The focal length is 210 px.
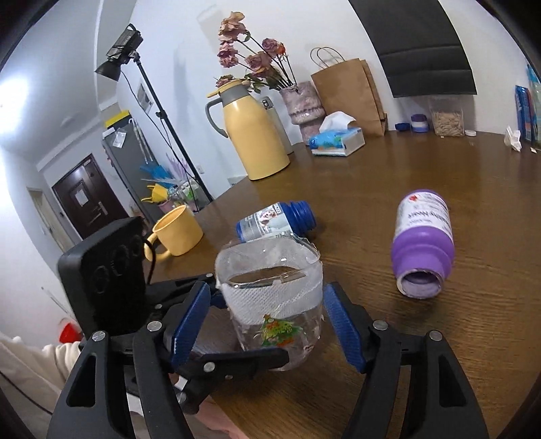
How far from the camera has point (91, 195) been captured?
280.6 centimetres

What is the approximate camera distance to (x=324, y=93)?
0.59 m

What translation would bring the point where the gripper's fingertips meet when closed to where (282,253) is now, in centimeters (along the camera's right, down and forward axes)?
(1.0, -2.0, 1.7)

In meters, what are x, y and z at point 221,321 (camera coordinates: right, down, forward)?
(-0.055, 0.112, 0.230)

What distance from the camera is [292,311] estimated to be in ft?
0.37

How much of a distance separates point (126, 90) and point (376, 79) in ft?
9.08

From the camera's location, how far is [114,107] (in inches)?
83.91

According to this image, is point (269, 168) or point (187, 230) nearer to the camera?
point (187, 230)

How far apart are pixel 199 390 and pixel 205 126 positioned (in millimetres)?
1463

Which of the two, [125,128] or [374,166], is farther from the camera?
[125,128]

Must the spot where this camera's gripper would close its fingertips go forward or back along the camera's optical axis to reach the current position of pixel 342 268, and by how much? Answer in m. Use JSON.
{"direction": "forward", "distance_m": 0.092}

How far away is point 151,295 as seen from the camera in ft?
0.56

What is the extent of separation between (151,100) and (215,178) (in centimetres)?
106.8

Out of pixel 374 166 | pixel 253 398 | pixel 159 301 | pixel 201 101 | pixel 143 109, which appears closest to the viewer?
pixel 253 398

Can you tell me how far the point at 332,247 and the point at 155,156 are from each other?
2.79 m

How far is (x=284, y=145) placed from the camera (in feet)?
2.32

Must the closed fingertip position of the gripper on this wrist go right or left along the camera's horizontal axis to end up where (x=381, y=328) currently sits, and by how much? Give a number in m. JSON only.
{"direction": "right", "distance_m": 0.047}

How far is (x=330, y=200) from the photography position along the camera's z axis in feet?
1.15

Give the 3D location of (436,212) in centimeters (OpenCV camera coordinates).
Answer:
(14.7, -1.4, 13.6)

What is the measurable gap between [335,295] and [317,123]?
70.7 centimetres

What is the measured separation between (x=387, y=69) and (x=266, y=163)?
0.45 meters

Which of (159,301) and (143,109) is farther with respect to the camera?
(143,109)

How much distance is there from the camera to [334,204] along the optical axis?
1.101 feet

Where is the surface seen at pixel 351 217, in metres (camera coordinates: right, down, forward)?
(0.124, -0.018, 0.289)

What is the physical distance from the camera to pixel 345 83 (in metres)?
0.51

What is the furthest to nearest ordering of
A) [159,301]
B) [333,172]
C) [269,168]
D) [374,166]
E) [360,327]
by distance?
[269,168] → [333,172] → [374,166] → [159,301] → [360,327]

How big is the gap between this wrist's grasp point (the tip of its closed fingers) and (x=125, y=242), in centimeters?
11.2
